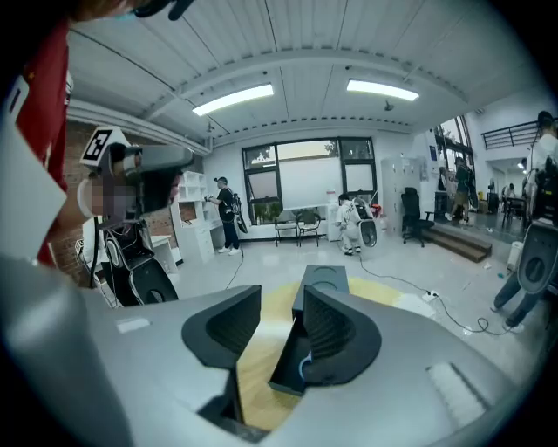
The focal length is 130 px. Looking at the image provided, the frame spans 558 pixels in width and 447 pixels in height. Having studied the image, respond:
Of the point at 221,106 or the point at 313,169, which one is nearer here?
the point at 221,106

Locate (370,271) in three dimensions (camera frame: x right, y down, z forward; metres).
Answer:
(1.215, 0.704, 1.522)

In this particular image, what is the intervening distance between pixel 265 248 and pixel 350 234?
1.714 metres

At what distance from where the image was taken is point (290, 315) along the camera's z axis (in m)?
0.346

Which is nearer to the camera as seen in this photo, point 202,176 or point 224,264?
point 224,264

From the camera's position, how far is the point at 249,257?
242.7 cm

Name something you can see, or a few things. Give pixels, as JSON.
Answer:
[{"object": "ribbed white ceiling", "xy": [305, 53]}]

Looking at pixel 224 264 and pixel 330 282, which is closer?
pixel 330 282

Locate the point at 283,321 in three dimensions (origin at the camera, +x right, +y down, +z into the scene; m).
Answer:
(0.005, 0.294, 0.326)

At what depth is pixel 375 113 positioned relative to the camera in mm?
2015

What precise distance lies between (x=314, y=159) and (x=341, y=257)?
238.8cm

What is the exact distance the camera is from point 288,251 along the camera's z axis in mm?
2508

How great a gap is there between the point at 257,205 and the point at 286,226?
109.3 centimetres

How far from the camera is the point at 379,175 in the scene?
276.0 cm

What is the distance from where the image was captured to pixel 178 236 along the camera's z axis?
7.148 ft

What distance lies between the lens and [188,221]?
8.161ft

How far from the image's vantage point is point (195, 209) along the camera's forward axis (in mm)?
2765

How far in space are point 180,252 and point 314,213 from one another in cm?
292.5
